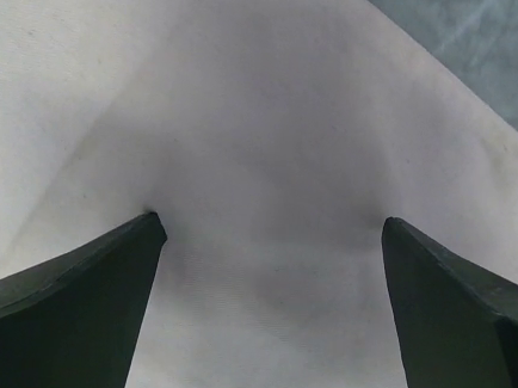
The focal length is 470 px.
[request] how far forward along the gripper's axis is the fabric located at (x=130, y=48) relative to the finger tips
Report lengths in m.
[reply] ~0.031m
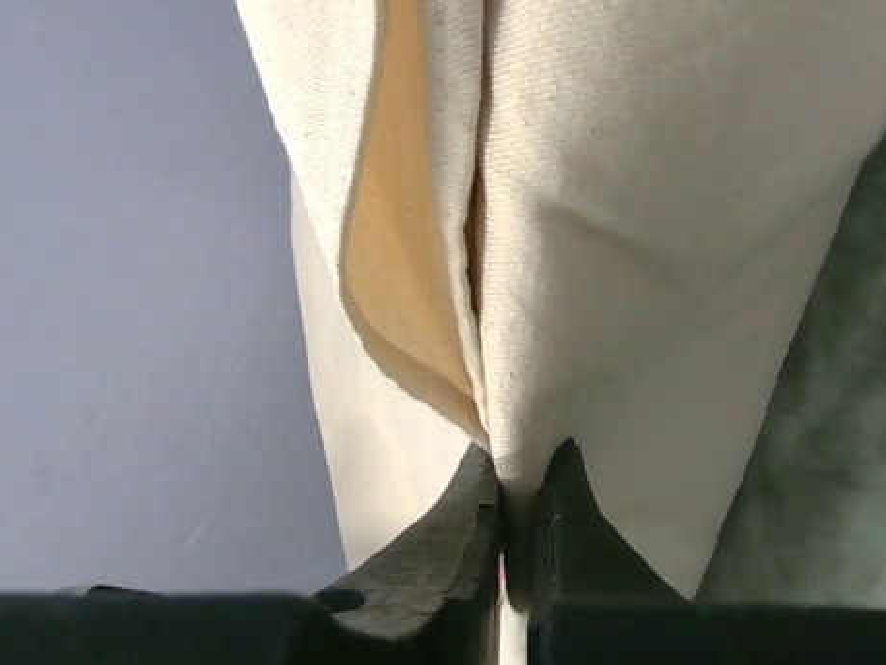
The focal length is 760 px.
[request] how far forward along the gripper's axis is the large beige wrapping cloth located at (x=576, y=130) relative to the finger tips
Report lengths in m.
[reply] ~0.005m
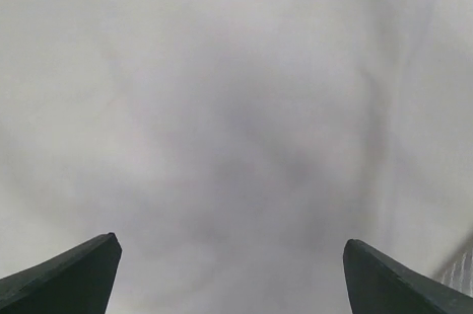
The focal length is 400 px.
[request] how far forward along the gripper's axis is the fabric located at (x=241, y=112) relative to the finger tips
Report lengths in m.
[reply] ~0.104m
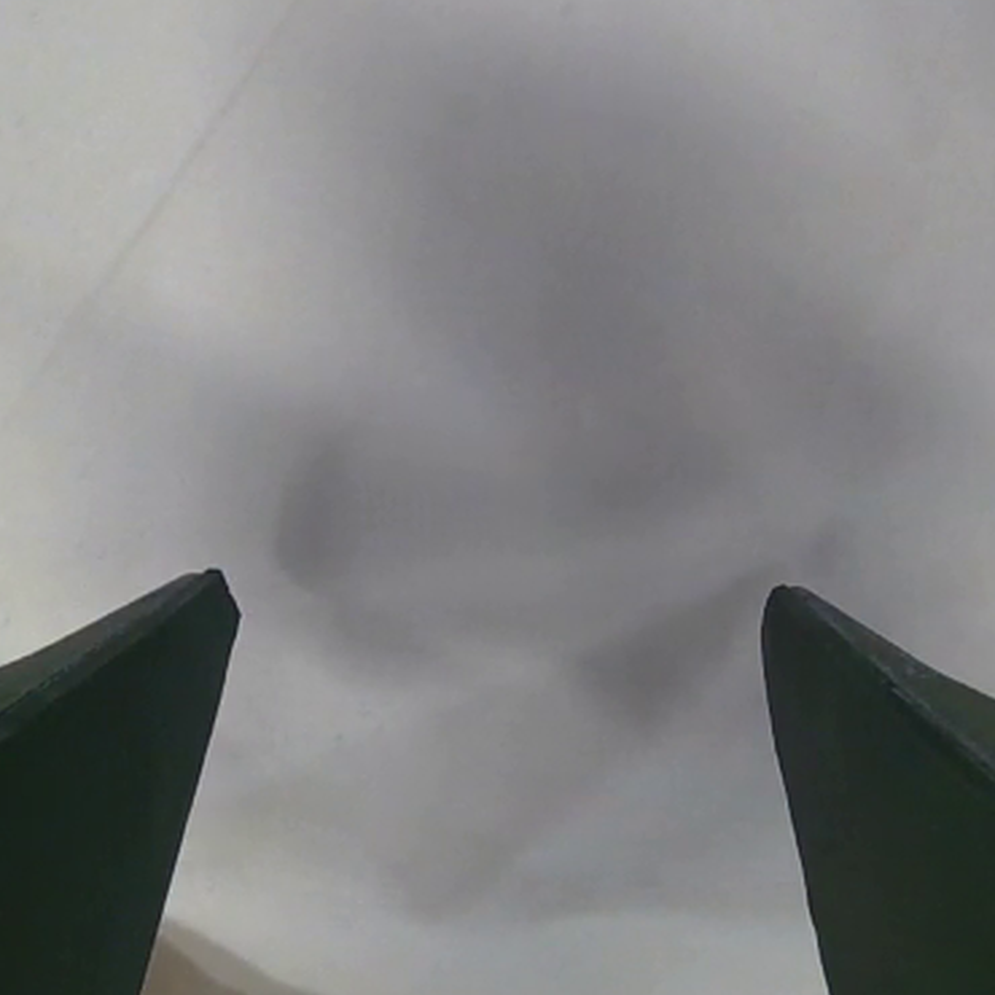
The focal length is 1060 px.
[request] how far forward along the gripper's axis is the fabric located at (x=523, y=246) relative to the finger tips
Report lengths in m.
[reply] ~0.052m
